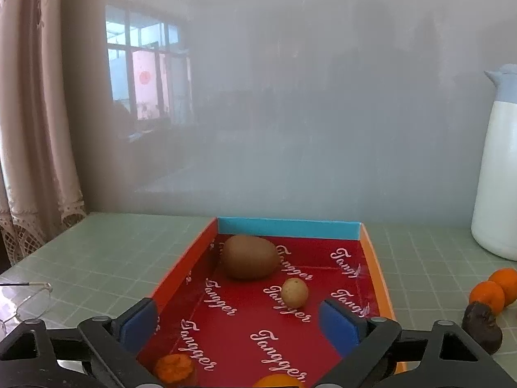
After the orange fruit at pixel (488, 293) and the small tan round fruit at pixel (295, 289) trade places, the small tan round fruit at pixel (295, 289) ends up on which side of where it started in the image, left or right?
Options: right | left
right
Starting at the brown rounded kiwi-like fruit at pixel (247, 257) and applying the offset to the orange fruit at pixel (488, 293) twice, on which side of the orange fruit at pixel (488, 293) do you land, right or left?
Options: left | right
right
Set down on a tray, which would leave more free space on it, the brown rounded kiwi-like fruit at pixel (247, 257) or the small tan round fruit at pixel (295, 289)?
Options: the brown rounded kiwi-like fruit | the small tan round fruit
the small tan round fruit
If the brown rounded kiwi-like fruit at pixel (247, 257) were tagged 'large' and the small tan round fruit at pixel (295, 289) tagged 'small', would the tags be wrong?
Options: yes | no
no
